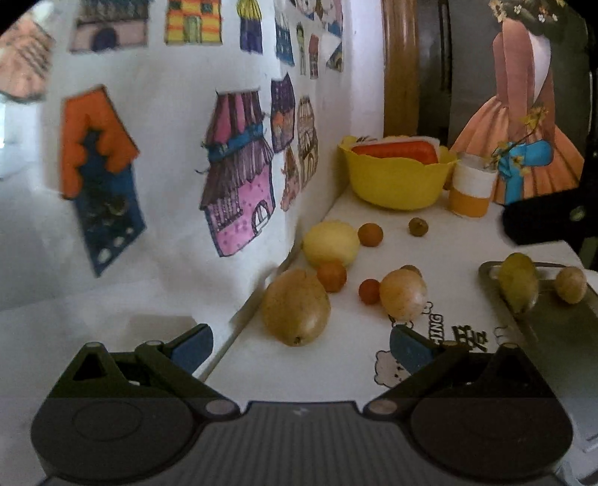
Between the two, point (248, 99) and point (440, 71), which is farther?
point (440, 71)

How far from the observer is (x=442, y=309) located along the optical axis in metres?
0.253

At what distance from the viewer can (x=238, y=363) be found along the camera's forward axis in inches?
8.15

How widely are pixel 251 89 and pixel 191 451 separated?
0.643 feet

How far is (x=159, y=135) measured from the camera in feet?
0.378

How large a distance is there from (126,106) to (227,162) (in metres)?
0.080

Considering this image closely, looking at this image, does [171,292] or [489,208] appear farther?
[489,208]

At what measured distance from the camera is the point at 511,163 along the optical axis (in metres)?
0.659

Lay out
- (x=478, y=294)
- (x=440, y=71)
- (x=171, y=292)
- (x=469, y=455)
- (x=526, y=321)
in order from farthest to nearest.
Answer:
(x=440, y=71)
(x=478, y=294)
(x=526, y=321)
(x=171, y=292)
(x=469, y=455)

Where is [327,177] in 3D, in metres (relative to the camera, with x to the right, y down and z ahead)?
(0.042, -0.127, 0.419)

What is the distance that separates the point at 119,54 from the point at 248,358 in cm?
22.0

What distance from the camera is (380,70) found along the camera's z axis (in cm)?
47.6

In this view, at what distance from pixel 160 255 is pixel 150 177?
42 millimetres

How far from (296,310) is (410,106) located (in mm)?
511

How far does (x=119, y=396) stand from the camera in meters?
0.055

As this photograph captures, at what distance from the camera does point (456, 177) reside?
1.366 ft

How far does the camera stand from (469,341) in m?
0.214

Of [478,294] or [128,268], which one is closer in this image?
[128,268]

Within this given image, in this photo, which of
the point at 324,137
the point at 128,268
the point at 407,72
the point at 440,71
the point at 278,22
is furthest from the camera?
the point at 440,71

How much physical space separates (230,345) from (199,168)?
0.147m

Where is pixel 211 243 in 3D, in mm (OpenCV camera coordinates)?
(-58, -10, 173)

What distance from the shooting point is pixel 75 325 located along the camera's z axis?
9.1 centimetres

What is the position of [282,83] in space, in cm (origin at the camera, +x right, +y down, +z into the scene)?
(-1.5, -14.4, 19.6)
